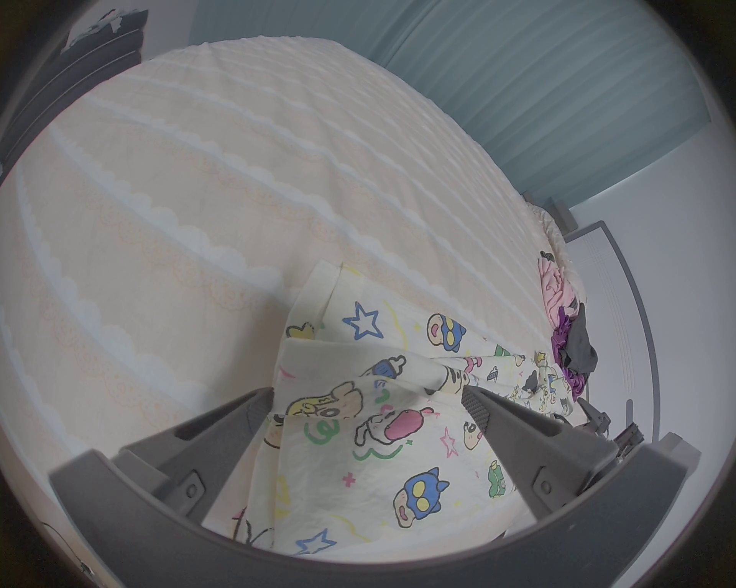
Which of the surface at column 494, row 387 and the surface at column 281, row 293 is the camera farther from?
the surface at column 494, row 387
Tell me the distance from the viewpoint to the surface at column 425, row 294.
185 mm
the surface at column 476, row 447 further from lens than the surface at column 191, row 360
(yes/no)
yes
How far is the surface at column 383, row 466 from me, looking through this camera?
97 mm
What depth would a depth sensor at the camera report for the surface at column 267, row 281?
117 mm
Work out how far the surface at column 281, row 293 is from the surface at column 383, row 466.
125 mm
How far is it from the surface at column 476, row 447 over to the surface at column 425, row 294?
157 mm
